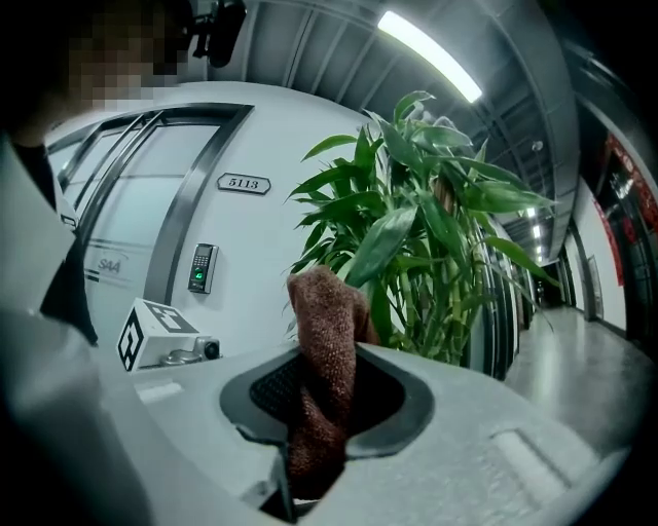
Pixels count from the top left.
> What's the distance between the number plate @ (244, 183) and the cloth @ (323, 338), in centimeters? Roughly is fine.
The distance is about 83 centimeters.
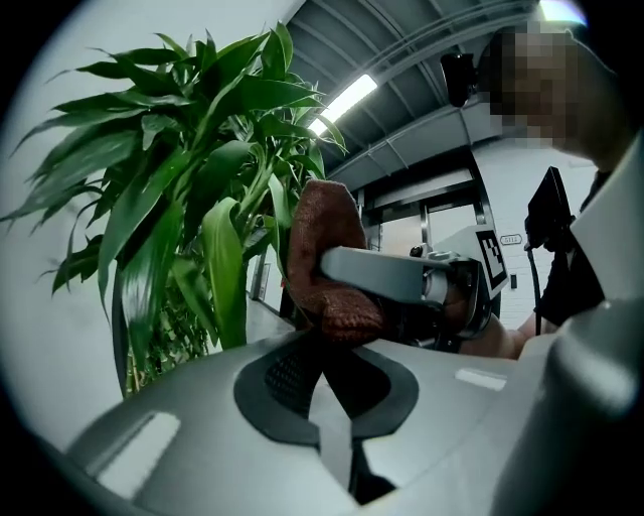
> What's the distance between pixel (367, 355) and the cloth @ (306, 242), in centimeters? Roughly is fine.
The distance is about 8 centimeters.
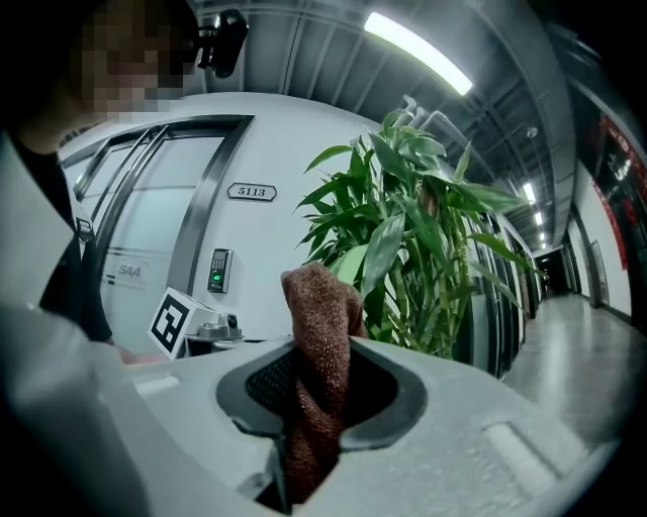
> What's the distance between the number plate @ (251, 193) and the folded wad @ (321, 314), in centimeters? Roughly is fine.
The distance is about 85 centimeters.
